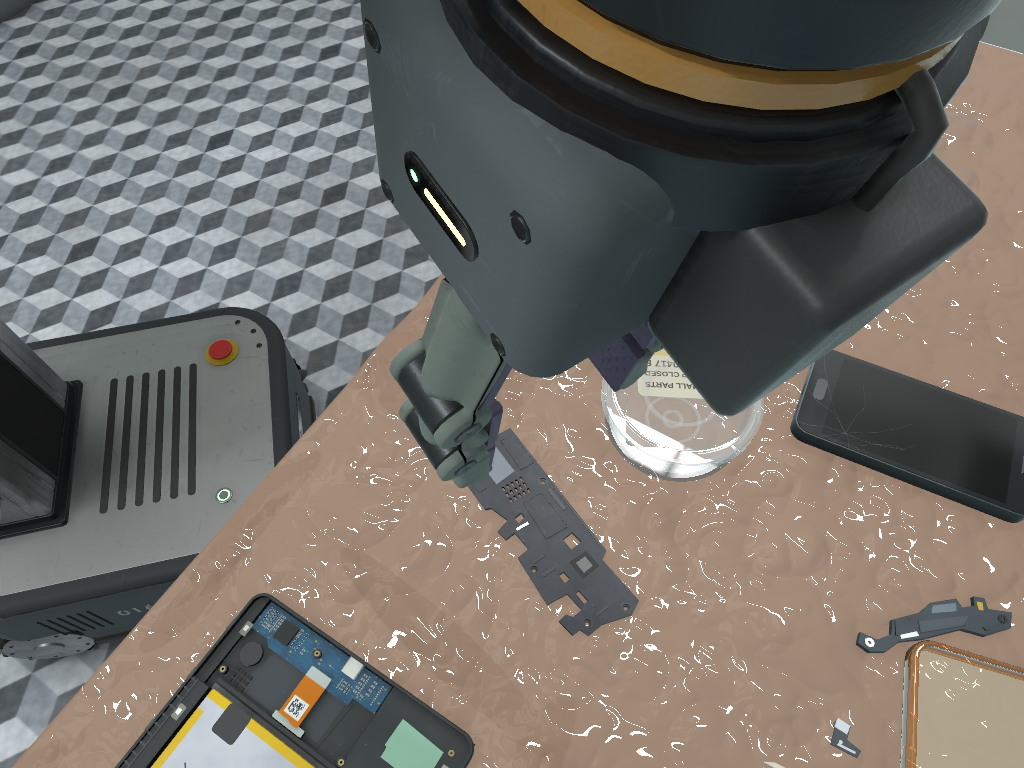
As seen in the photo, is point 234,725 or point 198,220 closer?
point 234,725

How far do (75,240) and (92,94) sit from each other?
0.509m

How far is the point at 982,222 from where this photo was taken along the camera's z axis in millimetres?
91

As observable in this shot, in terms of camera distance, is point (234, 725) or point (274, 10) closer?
point (234, 725)

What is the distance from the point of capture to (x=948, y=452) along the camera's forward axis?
35.7 centimetres

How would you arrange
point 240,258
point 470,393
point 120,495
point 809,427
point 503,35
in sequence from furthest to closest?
point 240,258 → point 120,495 → point 809,427 → point 470,393 → point 503,35

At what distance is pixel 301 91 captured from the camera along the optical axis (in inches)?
69.36

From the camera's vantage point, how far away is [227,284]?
56.41 inches

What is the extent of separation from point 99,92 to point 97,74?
7.9cm

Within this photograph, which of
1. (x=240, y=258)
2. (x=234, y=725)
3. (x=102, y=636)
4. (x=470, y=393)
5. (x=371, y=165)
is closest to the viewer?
(x=470, y=393)

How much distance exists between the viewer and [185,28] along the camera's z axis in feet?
6.288

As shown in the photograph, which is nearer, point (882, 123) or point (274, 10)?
point (882, 123)

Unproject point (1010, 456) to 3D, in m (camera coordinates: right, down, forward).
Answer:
(0.249, 0.036, 0.355)

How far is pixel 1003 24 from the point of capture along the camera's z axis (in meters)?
1.264

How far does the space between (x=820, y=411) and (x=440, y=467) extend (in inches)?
9.99

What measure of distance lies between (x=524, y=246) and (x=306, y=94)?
1.880m

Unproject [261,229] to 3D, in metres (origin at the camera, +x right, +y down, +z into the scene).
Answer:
(-0.532, -0.328, 1.513)

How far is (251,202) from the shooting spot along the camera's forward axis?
5.107 feet

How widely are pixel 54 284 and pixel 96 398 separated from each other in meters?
0.601

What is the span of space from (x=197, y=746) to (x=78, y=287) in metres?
1.404

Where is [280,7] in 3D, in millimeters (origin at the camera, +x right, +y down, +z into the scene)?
(-638, -1038, 1962)

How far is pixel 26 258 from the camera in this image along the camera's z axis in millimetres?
1481

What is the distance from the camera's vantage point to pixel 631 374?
0.232 meters
